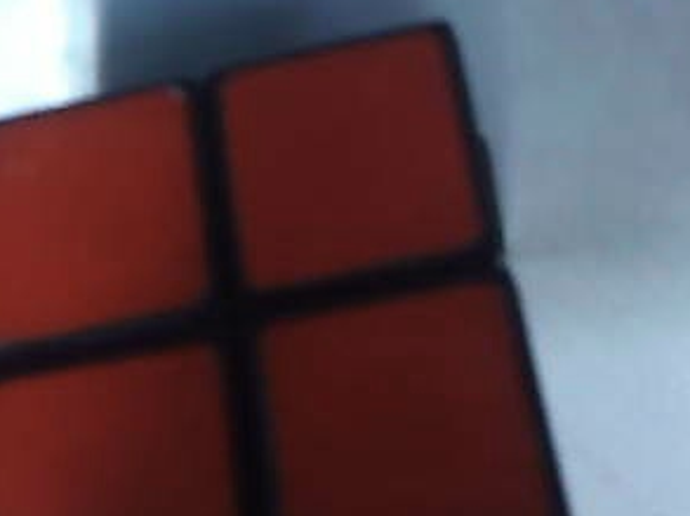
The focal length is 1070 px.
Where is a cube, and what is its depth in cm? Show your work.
Pixel: (349, 147)
Opposite edges: (228, 183), (473, 135)
Span in the image = √((473 - 228)² + (183 - 135)²) = 250 px
Actual span ≈ 1.9 cm
Distance from the camera = focal length × actual span / span in the image = 1070 × 1.9 / 250 = 8.1 cm
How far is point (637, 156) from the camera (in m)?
0.124
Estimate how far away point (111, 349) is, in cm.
7.8
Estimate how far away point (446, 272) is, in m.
0.078
